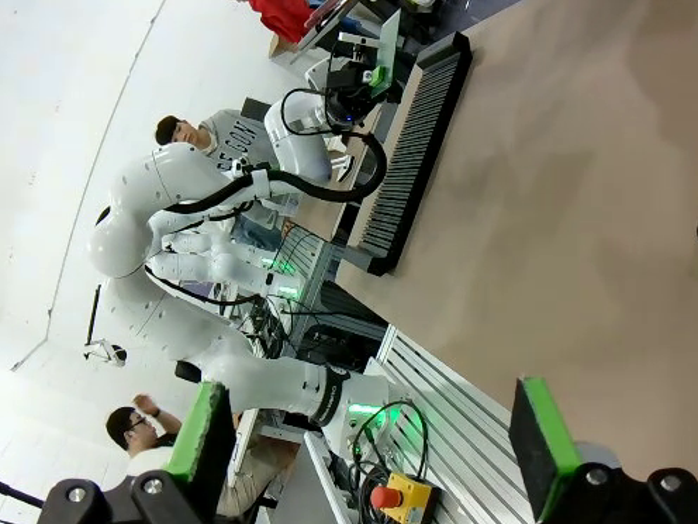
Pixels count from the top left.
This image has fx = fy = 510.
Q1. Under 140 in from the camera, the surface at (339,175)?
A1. yes

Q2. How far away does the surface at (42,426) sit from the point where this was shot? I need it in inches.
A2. 136.3 in

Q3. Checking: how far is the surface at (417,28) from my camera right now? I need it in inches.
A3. 160.7 in

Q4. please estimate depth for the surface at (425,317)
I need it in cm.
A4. 73.6 cm

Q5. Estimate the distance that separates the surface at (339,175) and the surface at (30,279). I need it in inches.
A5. 160.9 in

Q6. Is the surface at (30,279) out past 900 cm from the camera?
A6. no

